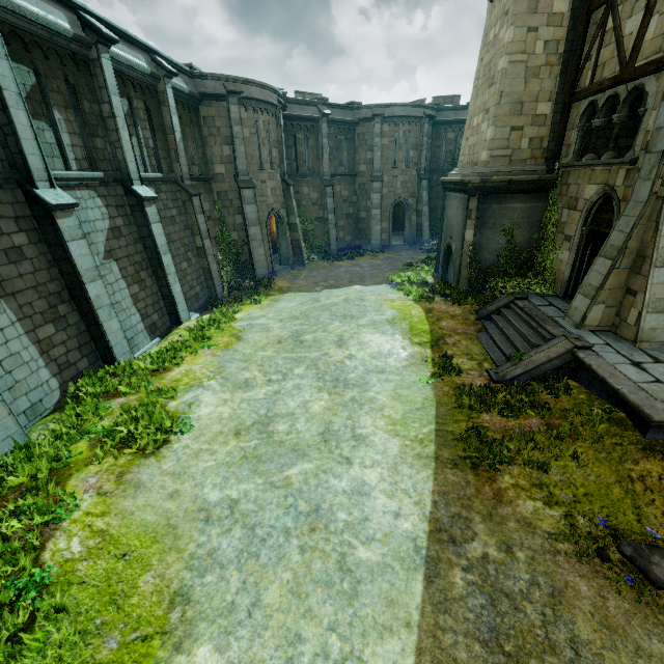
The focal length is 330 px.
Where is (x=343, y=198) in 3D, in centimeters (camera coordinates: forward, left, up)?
(2659, -96, 1068)

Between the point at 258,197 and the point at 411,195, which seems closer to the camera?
the point at 258,197

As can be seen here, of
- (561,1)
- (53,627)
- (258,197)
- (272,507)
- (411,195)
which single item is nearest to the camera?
(53,627)

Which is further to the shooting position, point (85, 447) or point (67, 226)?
point (67, 226)

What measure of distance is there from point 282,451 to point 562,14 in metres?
16.3

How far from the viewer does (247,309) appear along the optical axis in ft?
50.4

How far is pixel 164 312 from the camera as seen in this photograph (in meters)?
13.2

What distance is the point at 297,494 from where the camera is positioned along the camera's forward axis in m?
6.25

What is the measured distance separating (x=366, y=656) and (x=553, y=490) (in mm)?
4347

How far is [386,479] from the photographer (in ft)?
21.4

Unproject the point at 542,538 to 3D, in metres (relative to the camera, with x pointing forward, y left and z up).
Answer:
(5.43, -3.43, -3.38)

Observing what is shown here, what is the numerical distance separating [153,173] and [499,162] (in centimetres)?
1339

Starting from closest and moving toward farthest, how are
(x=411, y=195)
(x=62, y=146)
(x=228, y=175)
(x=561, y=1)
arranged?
(x=62, y=146)
(x=561, y=1)
(x=228, y=175)
(x=411, y=195)

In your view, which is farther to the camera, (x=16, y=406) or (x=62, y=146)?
(x=62, y=146)

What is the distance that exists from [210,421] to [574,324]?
10426 mm

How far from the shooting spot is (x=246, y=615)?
4.53 meters

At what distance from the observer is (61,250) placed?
8664 mm

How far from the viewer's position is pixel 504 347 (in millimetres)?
10523

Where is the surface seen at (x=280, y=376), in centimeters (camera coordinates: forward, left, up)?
(977, 151, -130)

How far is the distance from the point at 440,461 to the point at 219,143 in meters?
18.5

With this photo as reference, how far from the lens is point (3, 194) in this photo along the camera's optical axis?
7.72 m

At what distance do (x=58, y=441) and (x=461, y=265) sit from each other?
14.5 m

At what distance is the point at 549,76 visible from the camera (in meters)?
11.6
